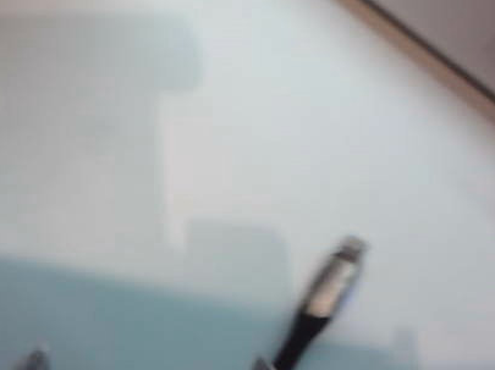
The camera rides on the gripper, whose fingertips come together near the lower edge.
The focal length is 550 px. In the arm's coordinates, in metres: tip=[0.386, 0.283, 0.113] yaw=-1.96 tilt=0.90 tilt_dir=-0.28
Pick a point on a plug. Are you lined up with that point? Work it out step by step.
Plug: at (334, 285)
Going straight down, the gripper lands at: (207, 351)
Error right in the picture ≈ 0.039 m
Error up in the picture ≈ 0.020 m
Picture right, in the arm's axes = (cos(yaw), sin(yaw)) = (cos(-1.96), sin(-1.96)) = (-0.379, -0.925)
Picture up, in the arm's axes = (-sin(yaw), cos(yaw)) = (0.925, -0.379)
Move = error right · picture right + error up · picture up = 0.039 · (-0.379, -0.925) + 0.020 · (0.925, -0.379) = (0.004, -0.044) m
Target = tip + move = (0.386, 0.283) + (0.004, -0.044) = (0.390, 0.239) m
Length of the move = √(0.004² + (-0.044)²) = 0.044 m
Lined up (within 0.02 m)? 0.044 ≥ 0.02, so no
